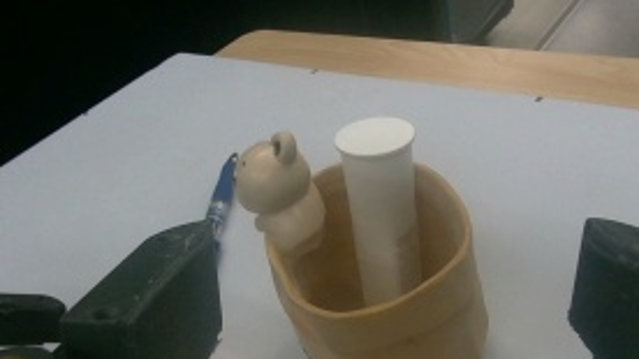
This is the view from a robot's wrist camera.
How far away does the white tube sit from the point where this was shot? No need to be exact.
Somewhere near 16 cm.
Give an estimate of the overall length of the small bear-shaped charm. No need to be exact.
4 cm end to end.
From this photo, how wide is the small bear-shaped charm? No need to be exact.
It's about 2 cm across.
